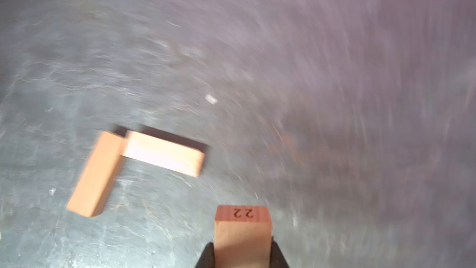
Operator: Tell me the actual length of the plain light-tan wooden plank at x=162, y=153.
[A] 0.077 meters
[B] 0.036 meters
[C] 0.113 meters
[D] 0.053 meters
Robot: A
